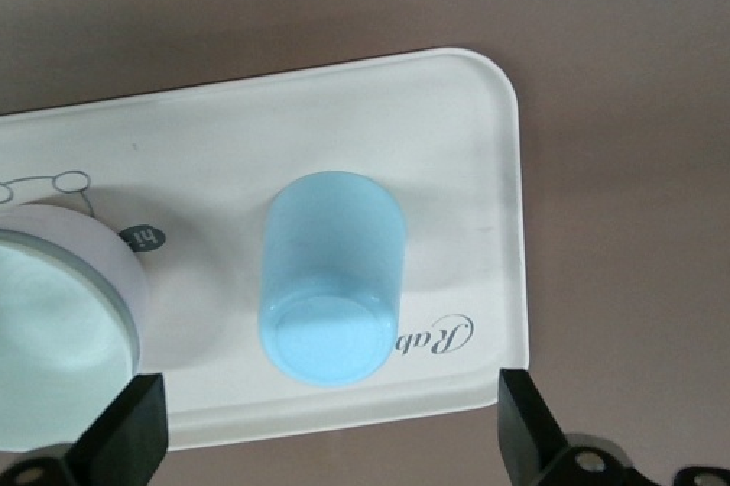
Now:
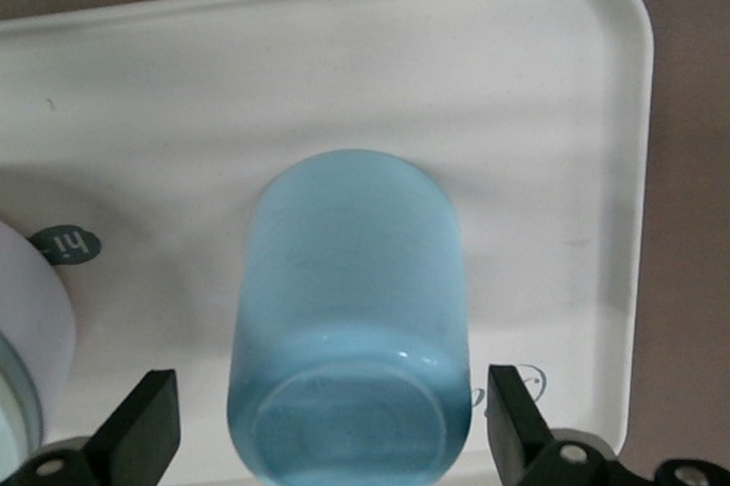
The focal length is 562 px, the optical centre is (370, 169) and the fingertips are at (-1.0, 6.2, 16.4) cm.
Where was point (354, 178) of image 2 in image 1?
[332, 190]
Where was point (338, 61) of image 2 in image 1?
[319, 117]
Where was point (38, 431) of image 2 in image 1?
[137, 353]
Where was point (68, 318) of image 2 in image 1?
[145, 288]
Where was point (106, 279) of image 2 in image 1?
[169, 261]
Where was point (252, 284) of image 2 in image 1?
[268, 257]
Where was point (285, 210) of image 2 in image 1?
[287, 211]
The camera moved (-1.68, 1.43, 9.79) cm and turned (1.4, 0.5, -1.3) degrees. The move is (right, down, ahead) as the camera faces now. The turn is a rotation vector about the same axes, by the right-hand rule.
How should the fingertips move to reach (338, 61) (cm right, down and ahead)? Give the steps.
Same point in image 1: (319, 117)
Lens distortion: small
Corrected for the turn = (319, 117) rotated by (-1.4, -0.5, 1.3) degrees = (315, 130)
Parallax in y = 130 − 61 = 69 px
Pixels from centre = 130 − 169 = -39 px
Depth = (focal length × move down − pixels from centre × move ahead) ÷ parallax = (562 × 1.43 − (-39) × 9.79) ÷ 69 = (803.66 − (-381.81)) ÷ 69 = 1185.47 ÷ 69 = 17.2 cm
Right of the camera = (x − centre x) × depth ÷ focal length = (338 − 370) × 17.2 ÷ 562 = -1.0 cm
Down from the camera = (y − centre y) × depth ÷ focal length = (61 − 169) × 17.2 ÷ 562 = -3.3 cm
Offset = (right, down, depth) − fingertips = (-1.0, -3.3, 17.2) − (-1.0, 6.2, 16.4) = (0.0, -9.5, 0.8) cm
If I closed now, would that point be between the fingertips? no
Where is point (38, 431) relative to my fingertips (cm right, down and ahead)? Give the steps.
Same point in image 1: (137, 353)
Lens distortion: small
Corrected for the turn = (137, 353) rotated by (-1.4, -0.5, 1.3) degrees = (125, 364)
Parallax in x = 125 − 38 = 87 px
Pixels from centre = 125 − 370 = -245 px
Depth = (focal length × move right − pixels from centre × move ahead) ÷ parallax = (562 × (-1.68) − (-245) × 9.79) ÷ 87 = (-944.16 − (-2398.55)) ÷ 87 = 1454.39 ÷ 87 = 16.7 cm
Right of the camera = (x − centre x) × depth ÷ focal length = (38 − 370) × 16.7 ÷ 562 = -9.9 cm
Down from the camera = (y − centre y) × depth ÷ focal length = (431 − 169) × 16.7 ÷ 562 = 7.8 cm
Offset = (right, down, depth) − fingertips = (-9.9, 7.8, 16.7) − (-1.0, 6.2, 16.4) = (-8.9, 1.6, 0.3) cm
If I closed now, would that point be between the fingertips? no
